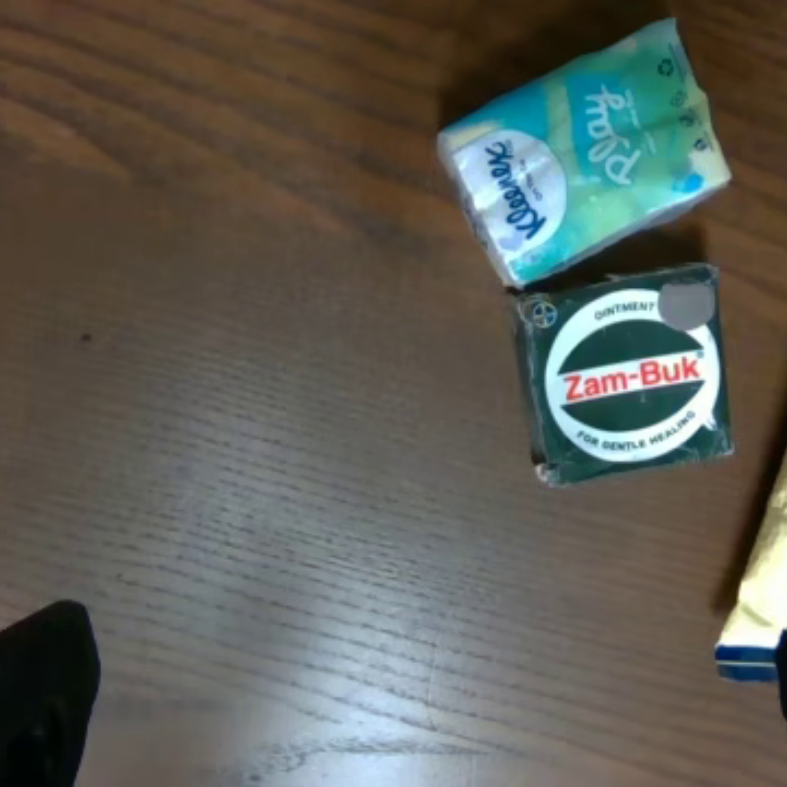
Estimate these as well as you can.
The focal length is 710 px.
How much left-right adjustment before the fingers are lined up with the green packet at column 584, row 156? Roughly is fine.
Right: 4 cm
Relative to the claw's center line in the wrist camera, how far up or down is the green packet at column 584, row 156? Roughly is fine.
Up: 4 cm
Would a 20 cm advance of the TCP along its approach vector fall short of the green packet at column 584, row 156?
No
